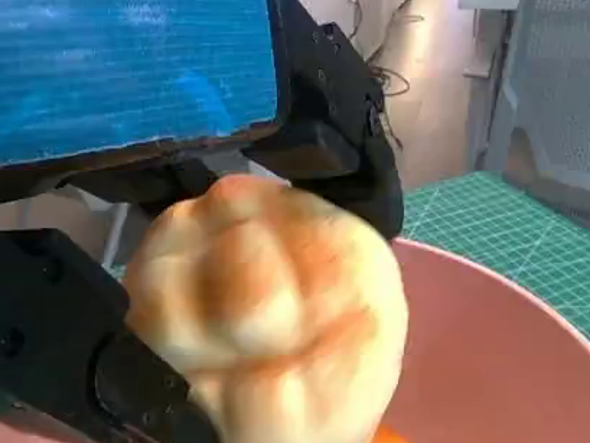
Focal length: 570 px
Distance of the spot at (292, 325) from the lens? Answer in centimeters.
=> 12.0 centimeters
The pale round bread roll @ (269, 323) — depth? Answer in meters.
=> 0.117 meters
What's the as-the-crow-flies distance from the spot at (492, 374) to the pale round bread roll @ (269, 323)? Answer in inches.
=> 5.8 inches
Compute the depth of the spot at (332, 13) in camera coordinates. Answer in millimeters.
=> 1688 millimeters
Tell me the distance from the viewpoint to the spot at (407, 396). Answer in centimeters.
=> 25.9 centimeters
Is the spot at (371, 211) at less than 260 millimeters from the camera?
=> yes
